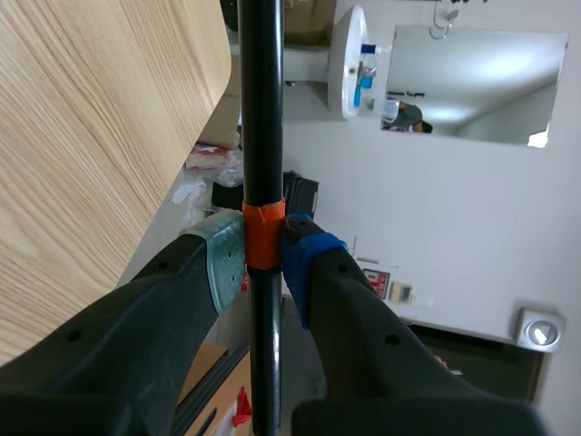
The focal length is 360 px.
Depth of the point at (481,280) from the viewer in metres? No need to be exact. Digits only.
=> 2.1
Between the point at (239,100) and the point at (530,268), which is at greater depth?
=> point at (530,268)
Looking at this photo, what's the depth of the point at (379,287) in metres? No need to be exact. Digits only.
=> 2.3
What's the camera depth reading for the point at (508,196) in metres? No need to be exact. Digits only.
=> 2.0
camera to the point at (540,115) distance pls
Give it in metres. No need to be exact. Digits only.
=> 1.9
